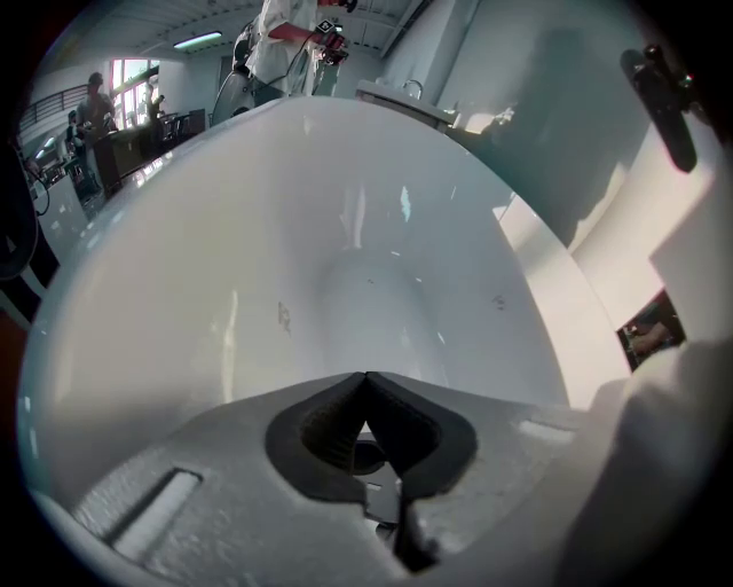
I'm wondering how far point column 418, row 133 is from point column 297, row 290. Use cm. 67 centimeters
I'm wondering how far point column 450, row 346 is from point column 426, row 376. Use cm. 12 centimeters
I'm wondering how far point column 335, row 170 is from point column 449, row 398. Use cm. 61 centimeters
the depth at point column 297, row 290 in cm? 37 centimeters
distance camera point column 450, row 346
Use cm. 49 centimeters
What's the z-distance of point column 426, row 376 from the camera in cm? 45 centimeters
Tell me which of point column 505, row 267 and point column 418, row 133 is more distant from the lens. point column 418, row 133
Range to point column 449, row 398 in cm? 6 centimeters
